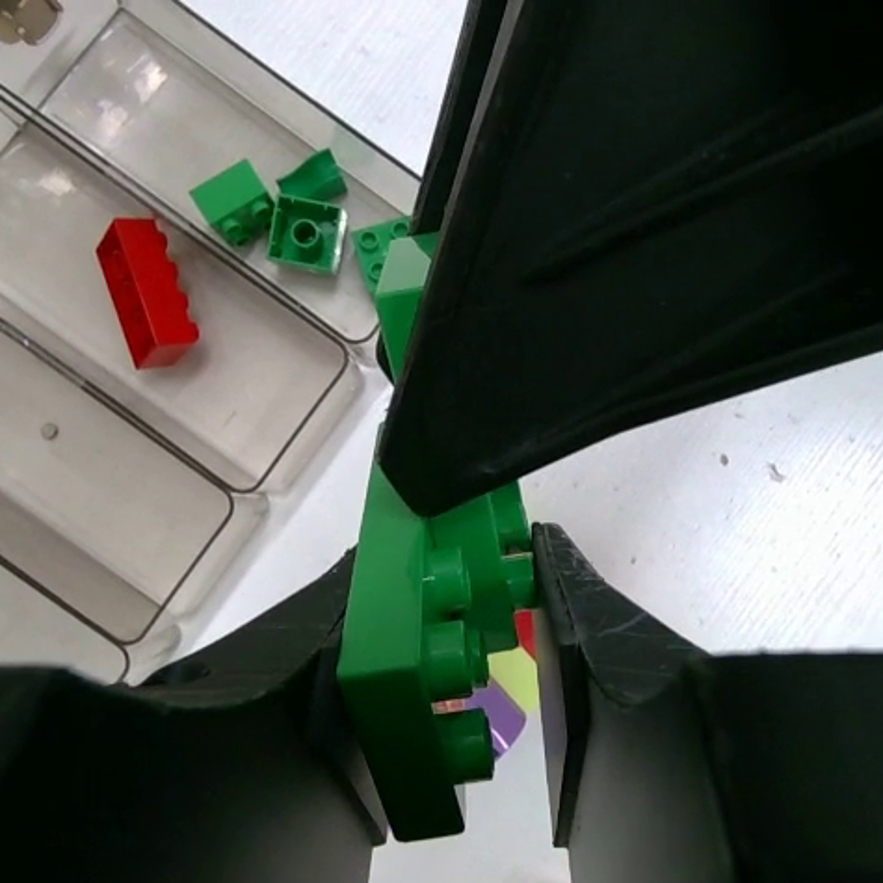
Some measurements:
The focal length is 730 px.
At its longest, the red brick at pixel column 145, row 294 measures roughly seven centimetres.
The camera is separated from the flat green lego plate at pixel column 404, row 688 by eight centimetres.
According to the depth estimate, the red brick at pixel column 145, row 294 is thirty-three centimetres from the camera.
